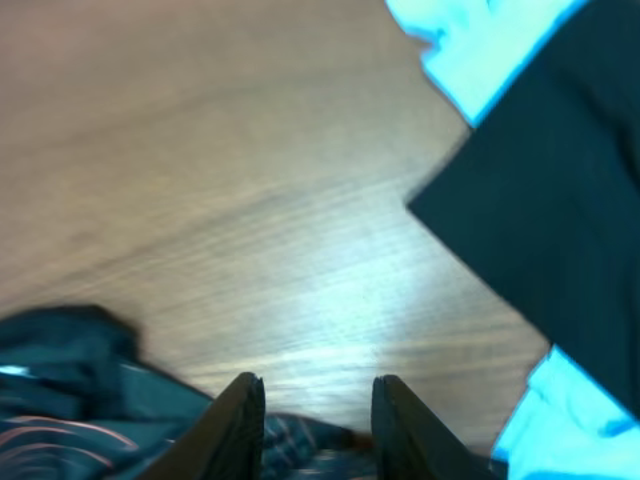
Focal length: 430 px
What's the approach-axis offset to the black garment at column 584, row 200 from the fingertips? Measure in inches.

7.8 in

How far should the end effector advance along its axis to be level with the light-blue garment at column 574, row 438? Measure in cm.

12.2 cm

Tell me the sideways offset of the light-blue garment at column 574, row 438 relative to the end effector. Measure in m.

0.161 m to the right

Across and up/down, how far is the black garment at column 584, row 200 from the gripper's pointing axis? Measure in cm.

17.5 cm to the right / 2.4 cm down

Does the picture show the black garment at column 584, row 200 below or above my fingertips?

above

